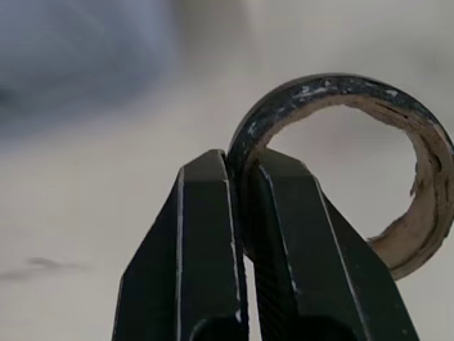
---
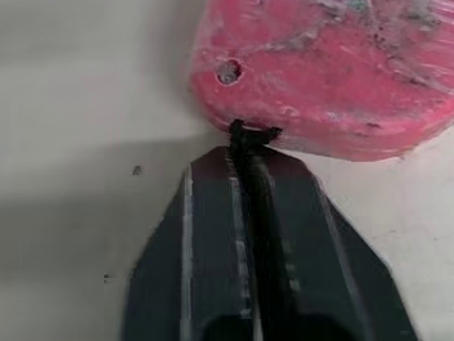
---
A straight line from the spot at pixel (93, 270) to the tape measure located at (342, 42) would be 6.3 centimetres long.
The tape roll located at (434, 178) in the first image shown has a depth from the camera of 8.9 centimetres.
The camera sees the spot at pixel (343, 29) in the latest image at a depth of 9.3 centimetres.
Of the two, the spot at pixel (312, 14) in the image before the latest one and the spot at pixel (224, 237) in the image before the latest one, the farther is the spot at pixel (312, 14) in the image before the latest one.
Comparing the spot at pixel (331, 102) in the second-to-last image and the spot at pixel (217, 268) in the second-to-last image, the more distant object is the spot at pixel (331, 102) in the second-to-last image.
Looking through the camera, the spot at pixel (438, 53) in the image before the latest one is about 10.9 centimetres away.
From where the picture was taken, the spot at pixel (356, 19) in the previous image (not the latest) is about 10.7 centimetres away.
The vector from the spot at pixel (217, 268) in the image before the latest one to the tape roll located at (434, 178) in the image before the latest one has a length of 4.6 centimetres.
